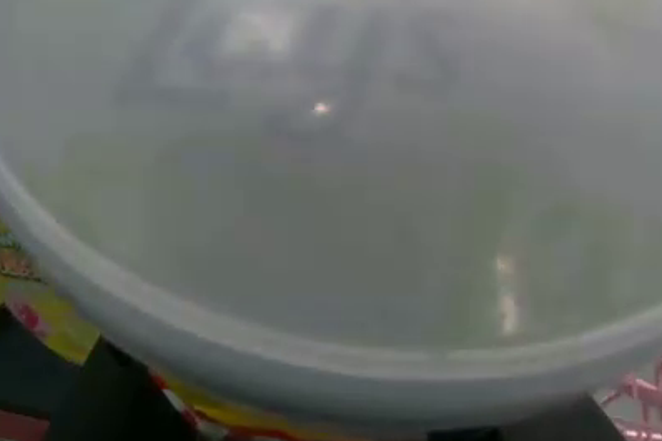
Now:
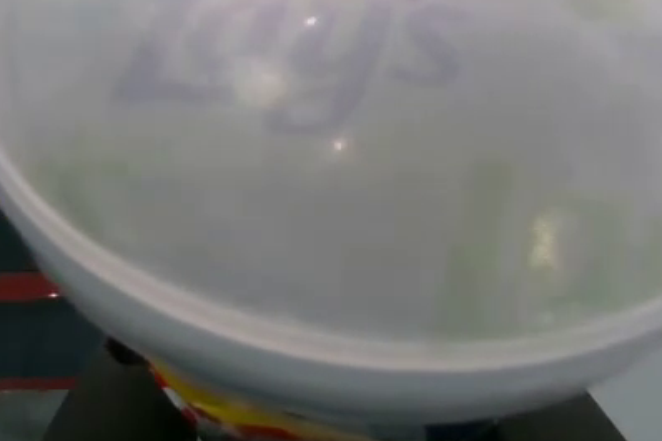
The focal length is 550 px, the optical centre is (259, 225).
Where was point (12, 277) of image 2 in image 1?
out of view
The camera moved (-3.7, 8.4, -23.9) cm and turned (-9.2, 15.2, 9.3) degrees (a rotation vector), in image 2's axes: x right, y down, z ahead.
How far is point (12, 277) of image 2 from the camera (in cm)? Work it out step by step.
In image 1: out of view, so can't triangulate
Depth ≈ 70.9 cm
